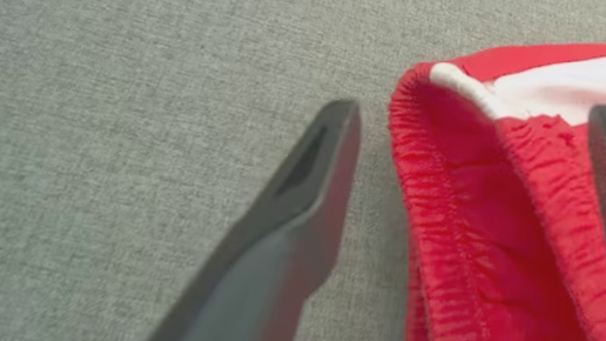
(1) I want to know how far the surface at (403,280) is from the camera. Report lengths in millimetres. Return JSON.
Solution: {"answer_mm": 168}
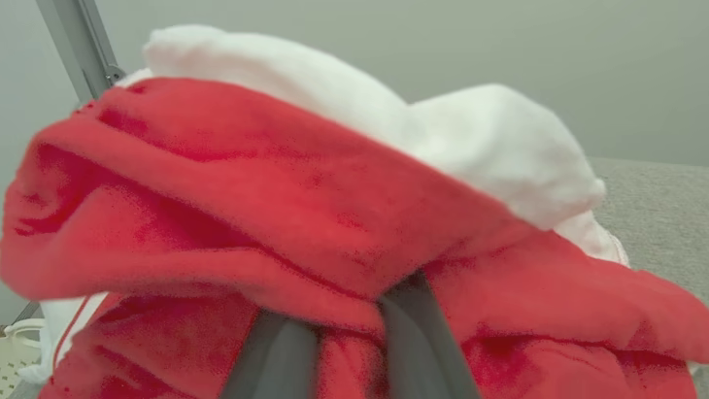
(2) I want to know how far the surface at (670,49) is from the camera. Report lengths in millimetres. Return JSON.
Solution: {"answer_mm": 560}
